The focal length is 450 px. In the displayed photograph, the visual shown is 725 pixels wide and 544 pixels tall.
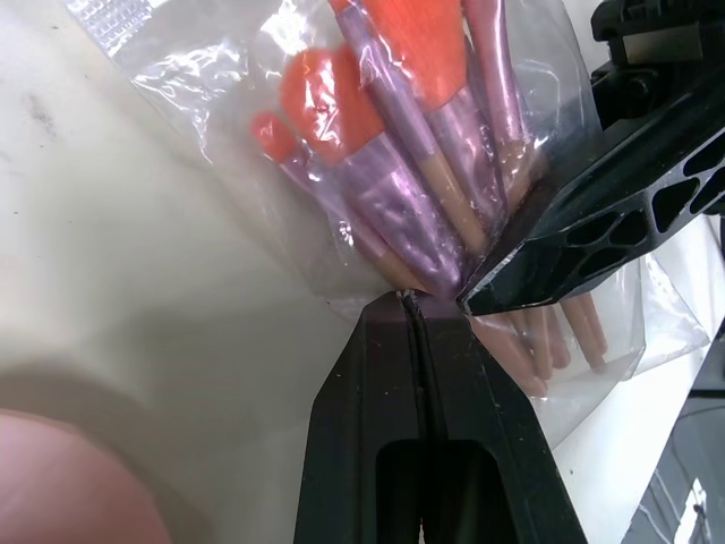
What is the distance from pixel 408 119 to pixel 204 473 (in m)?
0.074

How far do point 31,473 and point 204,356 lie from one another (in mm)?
29

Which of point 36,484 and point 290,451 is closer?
point 36,484

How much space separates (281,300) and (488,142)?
2.18 inches

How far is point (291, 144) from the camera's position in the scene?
3.39 inches

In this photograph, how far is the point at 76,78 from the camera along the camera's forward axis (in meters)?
0.076

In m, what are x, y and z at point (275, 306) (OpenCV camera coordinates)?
(-0.017, 0.007, 0.089)

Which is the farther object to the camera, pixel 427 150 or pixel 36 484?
pixel 427 150

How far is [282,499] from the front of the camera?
83mm

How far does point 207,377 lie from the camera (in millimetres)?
80

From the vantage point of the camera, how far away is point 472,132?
0.307 ft

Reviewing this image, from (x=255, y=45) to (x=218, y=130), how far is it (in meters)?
0.017

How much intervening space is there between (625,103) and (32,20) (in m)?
0.128

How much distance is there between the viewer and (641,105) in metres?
0.110

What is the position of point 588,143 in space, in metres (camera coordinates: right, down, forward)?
(0.052, -0.029, 0.101)

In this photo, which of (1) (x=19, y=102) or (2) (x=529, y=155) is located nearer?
(1) (x=19, y=102)

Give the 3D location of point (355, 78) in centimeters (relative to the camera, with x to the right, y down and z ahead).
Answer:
(-0.1, -3.6, 8.3)

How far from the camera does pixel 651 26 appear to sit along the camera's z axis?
10.8cm

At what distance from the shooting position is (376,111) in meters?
0.086

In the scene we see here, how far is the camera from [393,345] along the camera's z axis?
0.072 meters

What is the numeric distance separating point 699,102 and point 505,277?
2.15 inches
